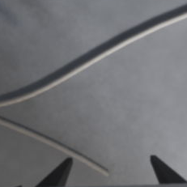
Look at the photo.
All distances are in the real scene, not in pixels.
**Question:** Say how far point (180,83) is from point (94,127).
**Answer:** Somewhere around 11.9 cm.

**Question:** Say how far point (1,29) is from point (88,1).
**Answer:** Somewhere around 10.7 cm.

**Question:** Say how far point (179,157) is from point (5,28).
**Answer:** Somewhere around 26.3 cm.

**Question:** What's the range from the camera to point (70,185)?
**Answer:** Approximately 26.9 cm.

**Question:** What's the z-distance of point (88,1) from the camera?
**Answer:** Approximately 25.7 cm.

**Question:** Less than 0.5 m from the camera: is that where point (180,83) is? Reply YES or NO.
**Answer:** YES

